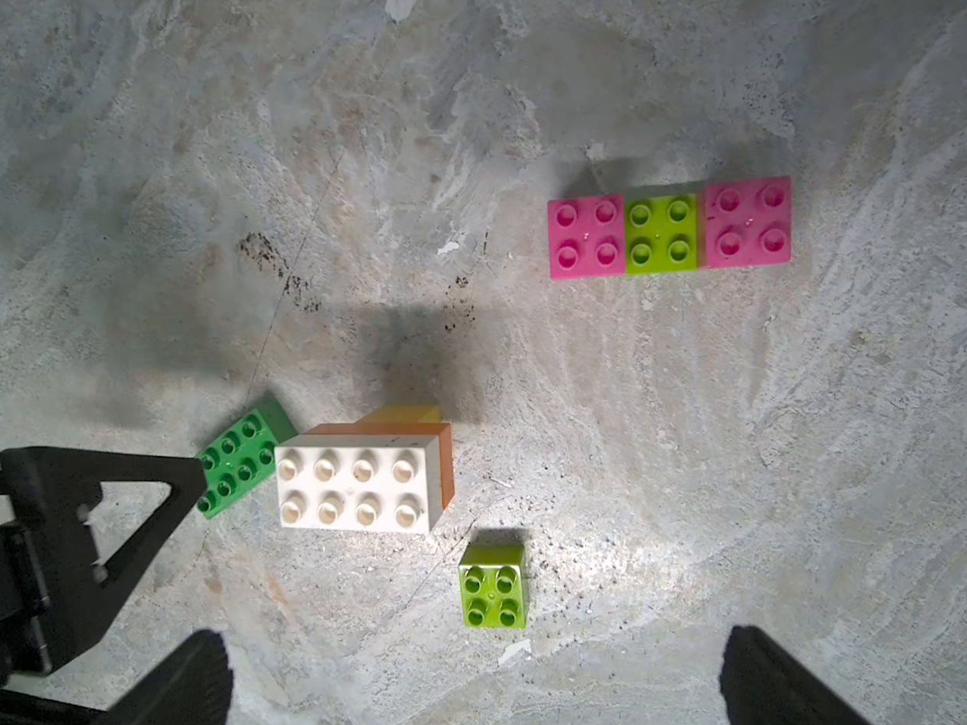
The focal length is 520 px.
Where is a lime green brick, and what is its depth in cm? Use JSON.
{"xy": [492, 581], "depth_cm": 26.1}
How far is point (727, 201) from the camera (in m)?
0.210
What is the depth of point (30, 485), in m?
0.171
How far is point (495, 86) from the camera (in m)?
0.251
